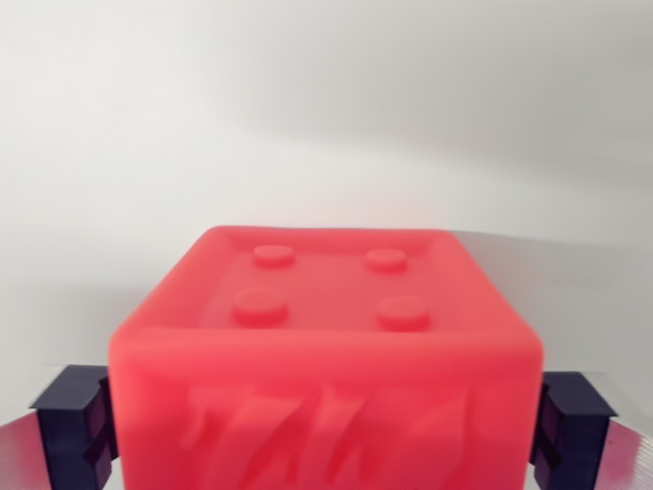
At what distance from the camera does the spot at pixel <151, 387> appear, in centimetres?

6.7 cm

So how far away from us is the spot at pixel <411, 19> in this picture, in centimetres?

10.1 cm

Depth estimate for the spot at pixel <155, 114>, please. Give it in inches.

4.2 in

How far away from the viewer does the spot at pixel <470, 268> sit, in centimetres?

9.4 cm

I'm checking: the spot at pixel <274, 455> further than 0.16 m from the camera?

no

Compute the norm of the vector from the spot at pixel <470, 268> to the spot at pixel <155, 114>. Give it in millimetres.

70 mm

